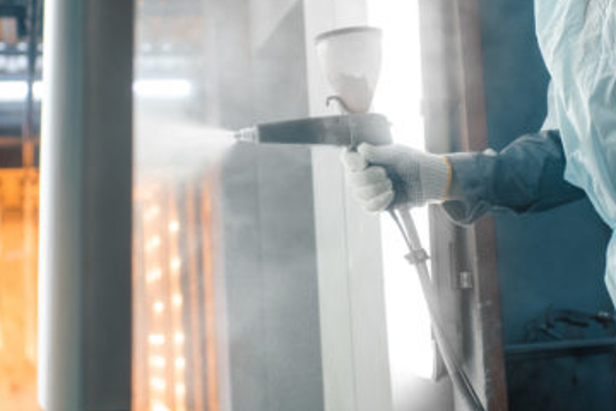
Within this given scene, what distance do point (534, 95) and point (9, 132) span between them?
23.3 ft

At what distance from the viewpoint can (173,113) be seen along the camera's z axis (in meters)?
6.01

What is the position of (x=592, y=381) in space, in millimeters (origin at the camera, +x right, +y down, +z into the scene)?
(592, 364, 2161)

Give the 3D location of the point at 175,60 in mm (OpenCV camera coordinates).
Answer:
(-786, -862, 6214)

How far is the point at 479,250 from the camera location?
202cm

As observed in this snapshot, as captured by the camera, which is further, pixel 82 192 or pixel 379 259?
pixel 379 259

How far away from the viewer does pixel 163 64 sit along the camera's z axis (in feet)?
20.8

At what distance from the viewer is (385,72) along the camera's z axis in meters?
2.23

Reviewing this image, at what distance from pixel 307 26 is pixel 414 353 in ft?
3.44

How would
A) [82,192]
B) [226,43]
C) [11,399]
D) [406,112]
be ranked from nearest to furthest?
[82,192]
[406,112]
[226,43]
[11,399]

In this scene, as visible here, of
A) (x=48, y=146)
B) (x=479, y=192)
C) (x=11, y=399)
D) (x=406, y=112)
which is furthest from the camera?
(x=11, y=399)

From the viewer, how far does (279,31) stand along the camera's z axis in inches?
161

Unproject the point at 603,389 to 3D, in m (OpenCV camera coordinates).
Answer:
(0.62, 0.38, 2.17)

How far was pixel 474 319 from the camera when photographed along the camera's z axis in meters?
2.02

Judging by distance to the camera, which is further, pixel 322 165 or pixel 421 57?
pixel 322 165

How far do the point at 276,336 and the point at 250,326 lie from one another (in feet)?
0.65

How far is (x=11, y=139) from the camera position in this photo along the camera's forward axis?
887 cm

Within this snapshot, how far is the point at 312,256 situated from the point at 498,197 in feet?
8.14

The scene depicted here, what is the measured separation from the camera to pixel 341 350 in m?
2.63

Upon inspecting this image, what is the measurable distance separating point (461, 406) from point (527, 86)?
2.24 feet

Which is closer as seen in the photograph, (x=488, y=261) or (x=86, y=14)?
(x=86, y=14)

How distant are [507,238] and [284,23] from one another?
2.05 meters

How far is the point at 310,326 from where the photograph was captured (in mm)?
4275
